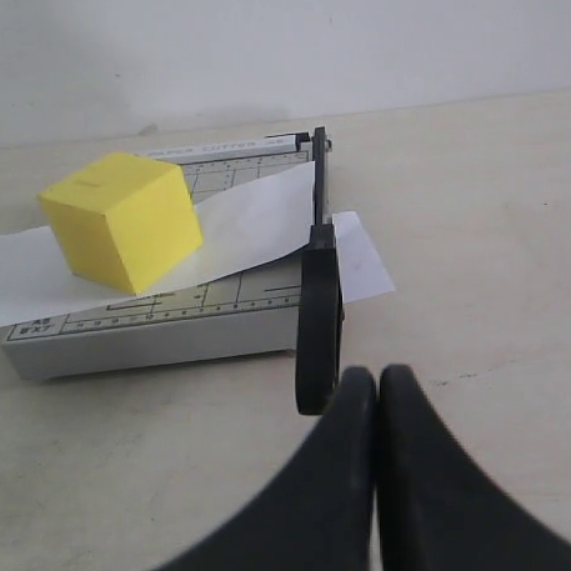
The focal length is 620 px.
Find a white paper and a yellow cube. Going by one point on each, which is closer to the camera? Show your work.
White paper: at (256, 221), depth ≈ 43.5 cm
Yellow cube: at (121, 215), depth ≈ 35.9 cm
Depths: 35.9 < 43.5
Answer: yellow cube
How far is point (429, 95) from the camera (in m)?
0.670
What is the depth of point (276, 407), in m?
0.350
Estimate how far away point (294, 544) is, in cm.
6.3
